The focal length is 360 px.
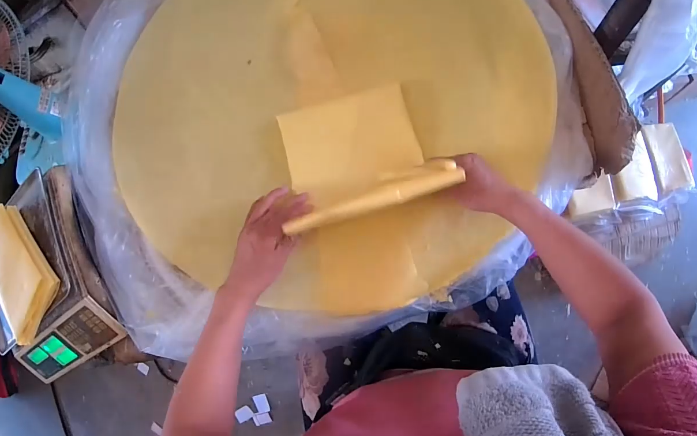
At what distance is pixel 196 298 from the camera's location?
0.474 m

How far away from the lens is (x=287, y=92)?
542 mm

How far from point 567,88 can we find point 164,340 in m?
0.719

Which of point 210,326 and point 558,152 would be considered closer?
point 210,326

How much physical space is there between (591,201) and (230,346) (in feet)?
2.748

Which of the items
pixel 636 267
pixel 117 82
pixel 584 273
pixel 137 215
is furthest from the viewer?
pixel 636 267

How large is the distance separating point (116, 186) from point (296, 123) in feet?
1.107

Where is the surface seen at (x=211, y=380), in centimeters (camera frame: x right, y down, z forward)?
(-15.1, 18.0, 34.3)

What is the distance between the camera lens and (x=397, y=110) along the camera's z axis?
19.78 inches

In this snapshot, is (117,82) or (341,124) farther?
(117,82)

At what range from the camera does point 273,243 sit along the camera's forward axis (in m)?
0.429

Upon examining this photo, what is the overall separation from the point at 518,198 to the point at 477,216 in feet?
0.353

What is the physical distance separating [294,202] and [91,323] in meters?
0.405

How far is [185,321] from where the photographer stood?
46.1cm

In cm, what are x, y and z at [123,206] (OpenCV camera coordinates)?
(-37.9, -1.5, 51.3)

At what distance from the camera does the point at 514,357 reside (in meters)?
0.409

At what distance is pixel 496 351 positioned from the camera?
0.414 meters

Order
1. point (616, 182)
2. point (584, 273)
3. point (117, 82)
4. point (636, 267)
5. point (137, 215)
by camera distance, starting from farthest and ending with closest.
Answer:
point (636, 267)
point (616, 182)
point (117, 82)
point (137, 215)
point (584, 273)

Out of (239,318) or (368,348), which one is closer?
(239,318)

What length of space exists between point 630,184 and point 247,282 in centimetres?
94.2

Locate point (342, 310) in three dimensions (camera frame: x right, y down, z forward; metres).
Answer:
(-0.009, 0.124, 0.468)

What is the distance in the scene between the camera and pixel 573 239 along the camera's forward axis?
13.10 inches

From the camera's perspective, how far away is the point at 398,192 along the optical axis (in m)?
0.364
